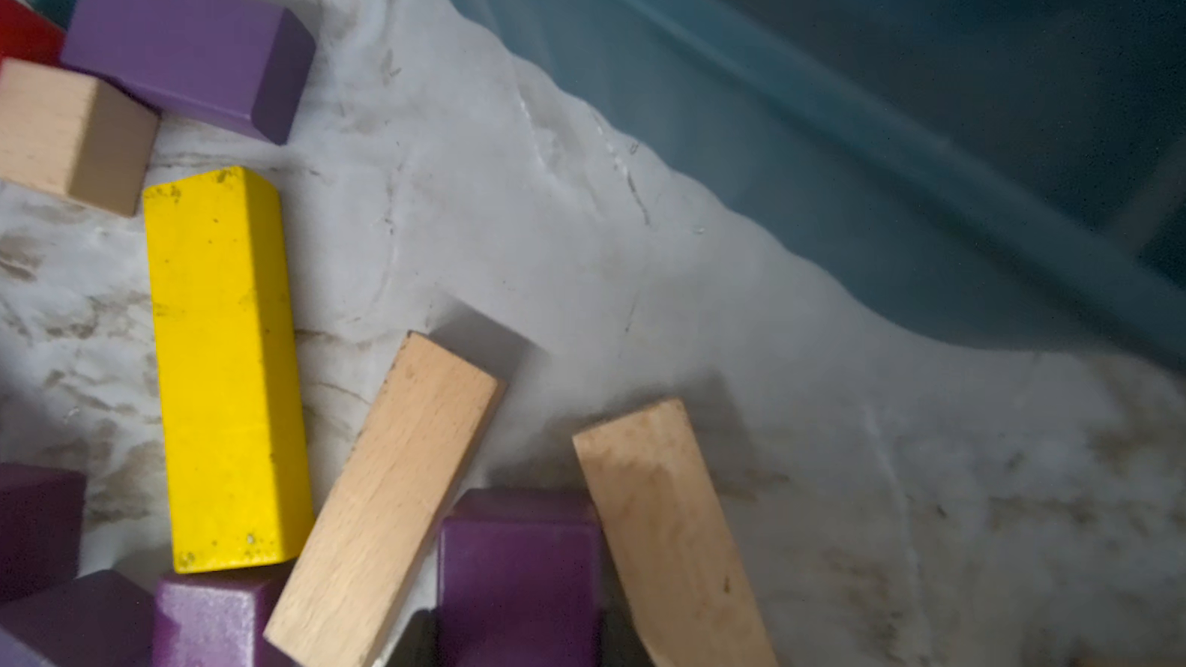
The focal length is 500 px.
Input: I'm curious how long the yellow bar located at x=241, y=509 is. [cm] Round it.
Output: 9 centimetres
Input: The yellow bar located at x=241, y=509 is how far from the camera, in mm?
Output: 119 millimetres
